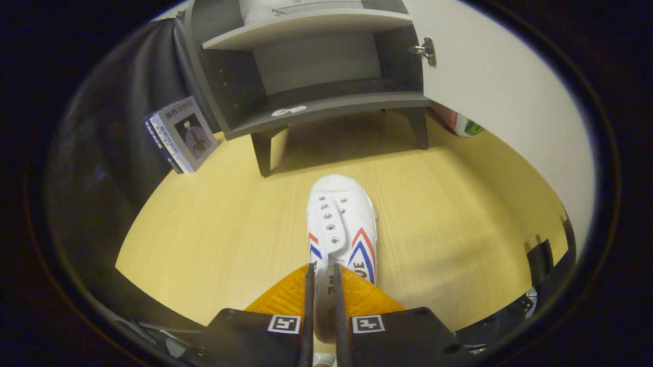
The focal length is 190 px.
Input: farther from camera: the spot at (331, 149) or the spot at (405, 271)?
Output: The spot at (331, 149)
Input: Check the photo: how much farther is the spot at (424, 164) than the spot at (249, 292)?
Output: 4.5 inches
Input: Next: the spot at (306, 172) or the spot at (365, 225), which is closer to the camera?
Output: The spot at (365, 225)
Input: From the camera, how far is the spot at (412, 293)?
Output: 6.2 inches
